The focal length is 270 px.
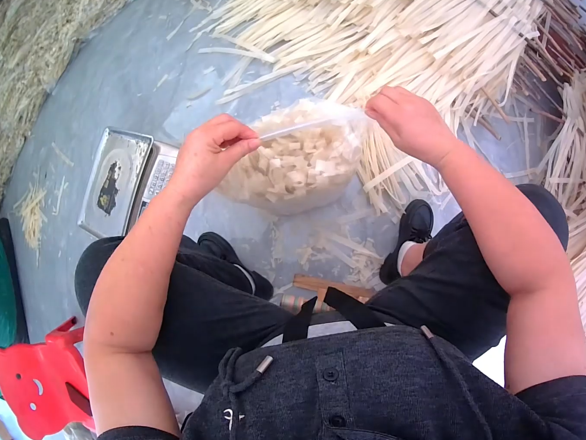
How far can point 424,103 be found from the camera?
11.28 inches

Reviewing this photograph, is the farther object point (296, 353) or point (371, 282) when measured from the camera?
point (371, 282)

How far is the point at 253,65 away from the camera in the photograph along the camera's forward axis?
0.764 metres

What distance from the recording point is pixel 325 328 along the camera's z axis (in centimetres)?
32.8

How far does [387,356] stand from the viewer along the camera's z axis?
19.0 centimetres

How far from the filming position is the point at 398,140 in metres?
0.313

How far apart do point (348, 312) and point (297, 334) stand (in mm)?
78

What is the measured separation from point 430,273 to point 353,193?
15.45 inches

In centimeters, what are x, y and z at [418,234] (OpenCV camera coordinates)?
(31.7, 3.8, 62.2)

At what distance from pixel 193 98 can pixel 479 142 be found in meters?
0.966

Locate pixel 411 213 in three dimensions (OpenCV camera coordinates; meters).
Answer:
(0.319, -0.018, 0.665)

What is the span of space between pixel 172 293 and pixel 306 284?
0.407 metres

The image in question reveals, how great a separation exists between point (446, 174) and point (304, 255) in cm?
48.1

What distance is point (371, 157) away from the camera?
68.0 cm

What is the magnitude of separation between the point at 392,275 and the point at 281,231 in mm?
317

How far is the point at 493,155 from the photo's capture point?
2.288 ft

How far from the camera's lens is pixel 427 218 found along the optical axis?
25.82 inches

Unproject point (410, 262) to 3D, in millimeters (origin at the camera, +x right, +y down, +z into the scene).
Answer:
(273, 100, 572)

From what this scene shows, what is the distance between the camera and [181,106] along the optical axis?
776mm

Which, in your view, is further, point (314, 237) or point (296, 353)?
point (314, 237)
